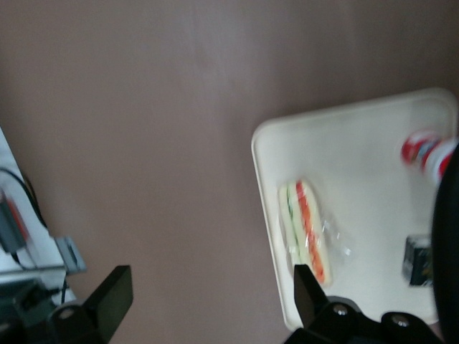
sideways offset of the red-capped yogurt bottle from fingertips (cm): right: 23.7
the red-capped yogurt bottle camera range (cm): 32.1
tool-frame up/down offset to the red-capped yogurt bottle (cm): up: 5.5
